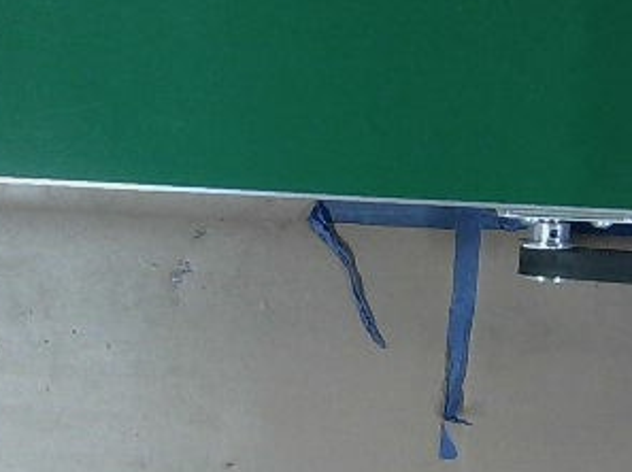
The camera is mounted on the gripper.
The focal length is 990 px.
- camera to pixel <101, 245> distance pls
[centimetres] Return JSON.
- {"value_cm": 41.4}
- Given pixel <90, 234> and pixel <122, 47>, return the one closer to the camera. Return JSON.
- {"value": "pixel <122, 47>"}
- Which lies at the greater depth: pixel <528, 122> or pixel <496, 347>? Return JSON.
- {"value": "pixel <496, 347>"}
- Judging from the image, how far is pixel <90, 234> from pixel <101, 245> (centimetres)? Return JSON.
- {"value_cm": 0.6}
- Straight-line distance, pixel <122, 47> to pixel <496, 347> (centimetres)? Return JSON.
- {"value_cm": 19.3}
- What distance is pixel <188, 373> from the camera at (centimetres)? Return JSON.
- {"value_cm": 41.6}
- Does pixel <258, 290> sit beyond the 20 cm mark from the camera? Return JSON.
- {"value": true}
